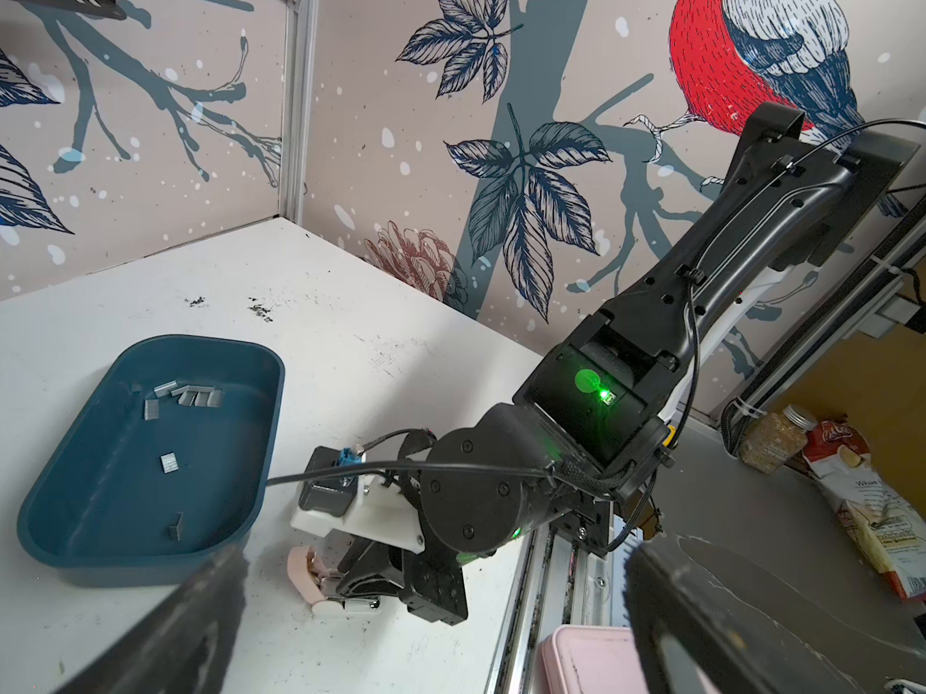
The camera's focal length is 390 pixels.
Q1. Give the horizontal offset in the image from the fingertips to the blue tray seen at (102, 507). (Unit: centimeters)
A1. 29.6 centimeters left

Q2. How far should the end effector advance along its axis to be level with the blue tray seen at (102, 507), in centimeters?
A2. 19.4 centimeters

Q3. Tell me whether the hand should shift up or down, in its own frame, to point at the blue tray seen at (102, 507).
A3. down

